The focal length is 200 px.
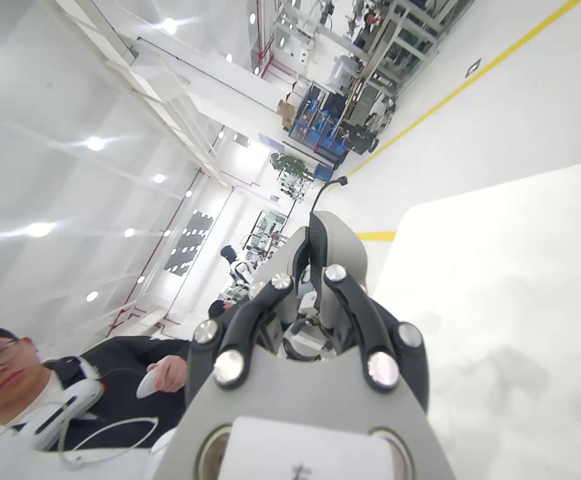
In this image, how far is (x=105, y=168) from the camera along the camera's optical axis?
4.207m

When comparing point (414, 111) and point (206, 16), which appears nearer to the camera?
point (414, 111)

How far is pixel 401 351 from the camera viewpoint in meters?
0.065

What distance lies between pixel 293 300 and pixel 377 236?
2138 millimetres

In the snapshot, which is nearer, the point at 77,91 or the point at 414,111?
the point at 414,111

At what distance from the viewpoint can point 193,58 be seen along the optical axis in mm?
4467

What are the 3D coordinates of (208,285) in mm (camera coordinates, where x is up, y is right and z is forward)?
(-2029, -3322, 6706)

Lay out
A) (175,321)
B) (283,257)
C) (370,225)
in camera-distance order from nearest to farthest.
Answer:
(283,257) < (370,225) < (175,321)

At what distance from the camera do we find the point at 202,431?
0.050 meters

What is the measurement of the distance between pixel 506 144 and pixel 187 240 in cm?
769.1

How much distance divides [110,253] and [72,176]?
2.087 m

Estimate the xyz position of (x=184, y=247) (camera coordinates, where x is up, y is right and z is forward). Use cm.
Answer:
(-74.7, -413.2, 672.1)

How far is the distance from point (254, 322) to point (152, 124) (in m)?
6.611

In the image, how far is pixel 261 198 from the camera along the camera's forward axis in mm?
7154

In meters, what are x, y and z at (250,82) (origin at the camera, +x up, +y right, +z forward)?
(3.284, -1.319, 4.656)

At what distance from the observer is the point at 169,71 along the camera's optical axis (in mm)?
4148

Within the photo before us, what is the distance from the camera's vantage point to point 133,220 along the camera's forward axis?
5.258 m

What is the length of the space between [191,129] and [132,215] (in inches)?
109.26

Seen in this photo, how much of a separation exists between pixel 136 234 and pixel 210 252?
6.664ft

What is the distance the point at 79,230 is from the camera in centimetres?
410.4

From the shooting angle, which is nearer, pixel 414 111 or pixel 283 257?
pixel 283 257

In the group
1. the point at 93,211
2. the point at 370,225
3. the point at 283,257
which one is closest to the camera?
the point at 283,257

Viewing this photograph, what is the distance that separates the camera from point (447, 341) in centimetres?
33.9
